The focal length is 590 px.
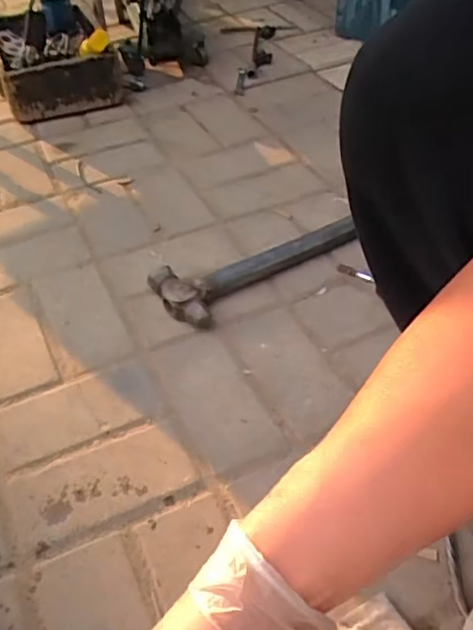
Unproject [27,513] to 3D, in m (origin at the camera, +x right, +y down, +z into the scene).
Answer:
(-0.208, 0.198, 0.568)

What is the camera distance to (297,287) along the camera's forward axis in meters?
0.79

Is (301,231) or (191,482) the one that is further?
(301,231)

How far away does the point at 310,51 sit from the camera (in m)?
1.25

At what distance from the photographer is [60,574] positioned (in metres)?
0.53

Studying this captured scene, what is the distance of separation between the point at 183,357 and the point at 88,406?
129 millimetres

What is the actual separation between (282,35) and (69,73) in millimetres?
508

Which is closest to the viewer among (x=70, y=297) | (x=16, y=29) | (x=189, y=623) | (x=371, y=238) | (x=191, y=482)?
(x=189, y=623)

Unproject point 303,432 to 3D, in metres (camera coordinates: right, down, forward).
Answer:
(0.071, 0.126, 0.634)

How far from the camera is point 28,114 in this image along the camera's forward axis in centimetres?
109.5

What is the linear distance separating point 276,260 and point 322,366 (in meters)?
0.17

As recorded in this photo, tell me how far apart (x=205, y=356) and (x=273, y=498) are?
442mm

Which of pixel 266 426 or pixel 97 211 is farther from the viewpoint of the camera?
pixel 97 211

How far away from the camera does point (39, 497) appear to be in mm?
581

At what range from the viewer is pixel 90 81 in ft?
3.57

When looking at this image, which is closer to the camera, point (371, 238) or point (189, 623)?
point (189, 623)

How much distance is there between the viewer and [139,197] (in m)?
0.94

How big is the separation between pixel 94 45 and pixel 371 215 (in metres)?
0.86

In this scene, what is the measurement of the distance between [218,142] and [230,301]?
0.41m

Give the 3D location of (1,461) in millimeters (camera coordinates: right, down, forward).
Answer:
(-249, 156, 608)

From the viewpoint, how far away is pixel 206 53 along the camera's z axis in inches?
49.31

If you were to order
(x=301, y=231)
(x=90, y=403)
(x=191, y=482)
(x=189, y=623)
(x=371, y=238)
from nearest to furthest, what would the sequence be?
(x=189, y=623), (x=371, y=238), (x=191, y=482), (x=90, y=403), (x=301, y=231)

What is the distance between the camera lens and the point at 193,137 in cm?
106.5
